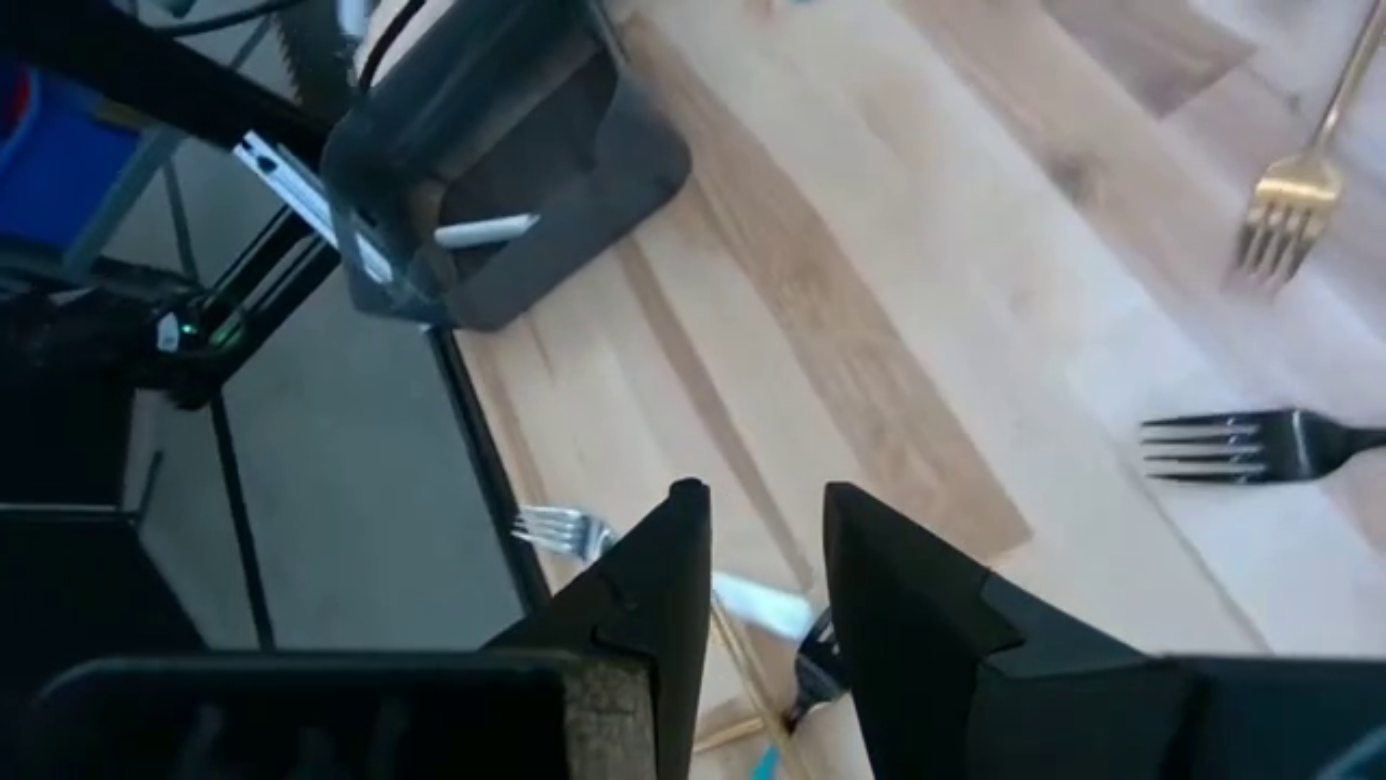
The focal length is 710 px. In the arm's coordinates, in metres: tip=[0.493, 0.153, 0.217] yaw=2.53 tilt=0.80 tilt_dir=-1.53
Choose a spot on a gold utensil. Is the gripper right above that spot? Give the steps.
Gold utensil: pixel (1296, 193)
Spot straight below the gripper: (1011, 548)
Error right in the image ≈ 0.110 m
Error up in the image ≈ 0.125 m
Image right, in the arm's axes = (cos(yaw), sin(yaw)) = (cos(2.53), sin(2.53)) = (-0.819, 0.574)
Image up, in the arm's axes = (-sin(yaw), cos(yaw)) = (-0.574, -0.819)
Move = error right × image right + error up × image up = 0.110 × (-0.819, 0.574) + 0.125 × (-0.574, -0.819) = (-0.162, -0.039) m
Target = tip + move = (0.493, 0.153) + (-0.162, -0.039) = (0.331, 0.114) m
Distance to move = √((-0.162)² + (-0.039)²) = 0.167 m
Lined up (within 0.02 m)? 0.167 ≥ 0.02, so no
